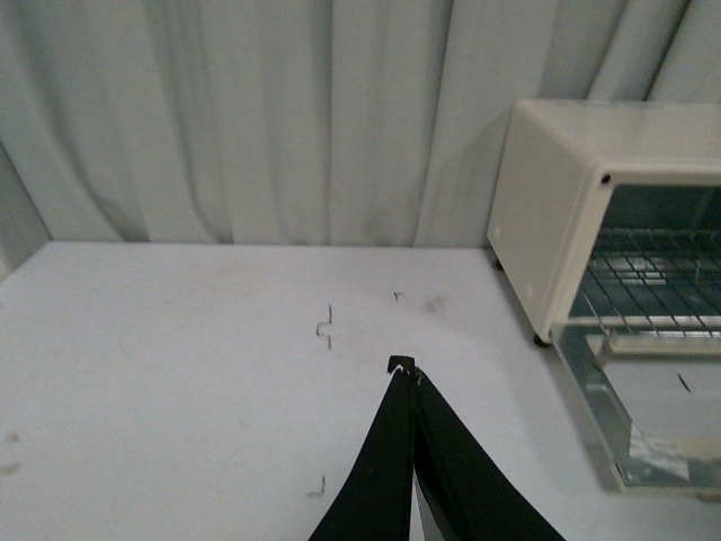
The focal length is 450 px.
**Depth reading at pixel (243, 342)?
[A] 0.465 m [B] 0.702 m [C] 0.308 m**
[A] 0.465 m

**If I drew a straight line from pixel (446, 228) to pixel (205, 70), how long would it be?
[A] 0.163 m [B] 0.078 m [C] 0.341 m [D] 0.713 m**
[C] 0.341 m

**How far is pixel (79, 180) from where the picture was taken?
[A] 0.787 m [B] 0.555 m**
[B] 0.555 m

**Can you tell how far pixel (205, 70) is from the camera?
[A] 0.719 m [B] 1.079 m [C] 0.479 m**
[C] 0.479 m

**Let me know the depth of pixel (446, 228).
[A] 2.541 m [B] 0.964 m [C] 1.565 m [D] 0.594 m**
[D] 0.594 m

